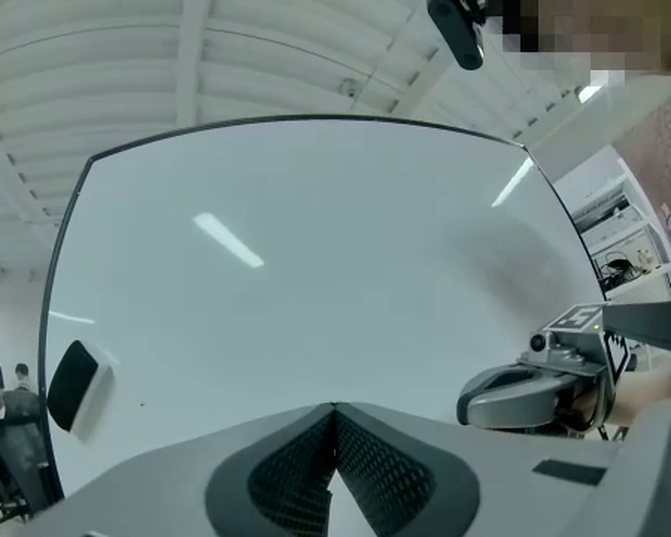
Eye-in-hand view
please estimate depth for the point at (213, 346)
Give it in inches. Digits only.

8.7

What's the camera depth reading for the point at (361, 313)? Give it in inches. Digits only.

10.2

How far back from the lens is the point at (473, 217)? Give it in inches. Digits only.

14.2

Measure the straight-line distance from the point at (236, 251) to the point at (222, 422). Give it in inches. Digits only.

7.8

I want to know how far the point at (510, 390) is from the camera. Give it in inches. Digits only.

5.1

